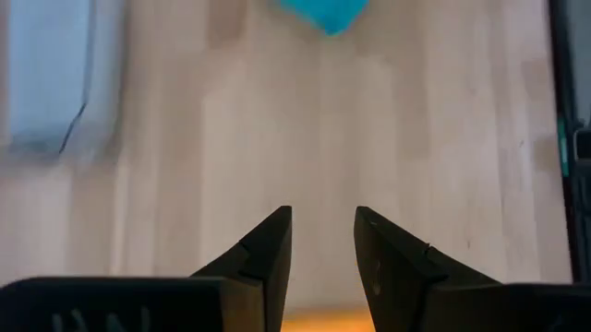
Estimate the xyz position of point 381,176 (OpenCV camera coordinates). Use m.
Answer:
(0.103, 0.010, 0.367)

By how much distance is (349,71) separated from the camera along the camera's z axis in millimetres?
374

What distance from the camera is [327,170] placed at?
1.179 ft

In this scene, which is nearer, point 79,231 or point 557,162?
point 79,231

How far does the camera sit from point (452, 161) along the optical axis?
1.248 ft

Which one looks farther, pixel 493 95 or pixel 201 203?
pixel 493 95

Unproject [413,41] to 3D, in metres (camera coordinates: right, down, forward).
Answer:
(0.151, -0.168, 0.390)

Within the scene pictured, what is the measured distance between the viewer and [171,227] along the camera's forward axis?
333mm

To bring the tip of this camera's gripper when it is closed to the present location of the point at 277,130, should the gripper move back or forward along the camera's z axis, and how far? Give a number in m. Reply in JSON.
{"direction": "forward", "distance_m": 0.247}

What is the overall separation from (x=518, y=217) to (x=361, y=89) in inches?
10.37

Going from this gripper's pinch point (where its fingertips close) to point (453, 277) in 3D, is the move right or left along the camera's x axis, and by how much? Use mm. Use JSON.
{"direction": "right", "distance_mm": 20}

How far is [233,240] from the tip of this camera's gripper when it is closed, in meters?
0.253

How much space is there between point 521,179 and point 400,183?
170 mm

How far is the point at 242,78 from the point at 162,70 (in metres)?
0.093

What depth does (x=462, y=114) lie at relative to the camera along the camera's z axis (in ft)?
1.274

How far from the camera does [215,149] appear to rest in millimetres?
346

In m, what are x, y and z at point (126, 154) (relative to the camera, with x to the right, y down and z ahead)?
(-0.192, -0.016, 0.334)

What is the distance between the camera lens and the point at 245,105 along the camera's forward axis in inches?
13.96

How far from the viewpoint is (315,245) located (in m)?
0.350

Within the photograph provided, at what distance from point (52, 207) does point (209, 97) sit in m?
0.207

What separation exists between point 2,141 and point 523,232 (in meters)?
0.624

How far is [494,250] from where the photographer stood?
37.6 cm

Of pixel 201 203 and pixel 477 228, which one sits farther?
pixel 477 228

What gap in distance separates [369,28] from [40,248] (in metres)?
0.459

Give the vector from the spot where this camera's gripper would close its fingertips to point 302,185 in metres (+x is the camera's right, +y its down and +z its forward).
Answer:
(-0.005, 0.001, 0.245)
